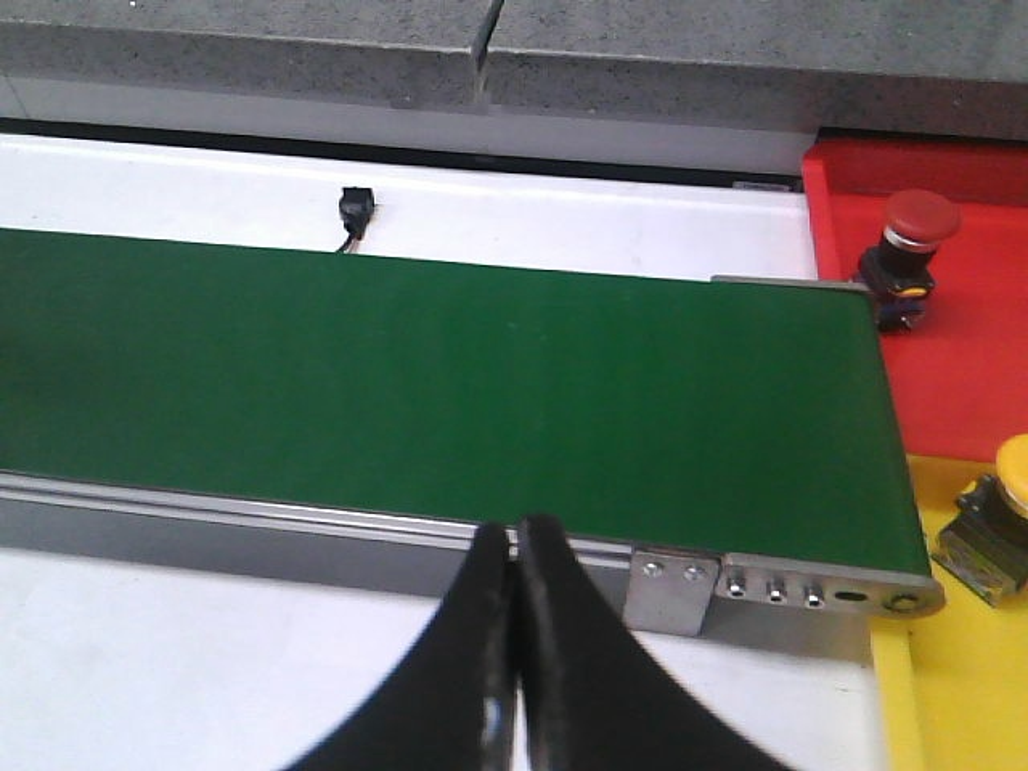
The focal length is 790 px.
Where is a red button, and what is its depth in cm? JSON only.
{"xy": [919, 216], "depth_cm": 40.7}
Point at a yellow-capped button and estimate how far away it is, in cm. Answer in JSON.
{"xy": [1012, 458], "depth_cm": 31.5}
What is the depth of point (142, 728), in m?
0.333
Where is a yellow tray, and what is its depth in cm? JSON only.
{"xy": [951, 667], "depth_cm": 33.5}
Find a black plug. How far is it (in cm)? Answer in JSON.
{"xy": [358, 199], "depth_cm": 53.2}
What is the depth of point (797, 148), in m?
0.523
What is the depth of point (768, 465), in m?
0.322
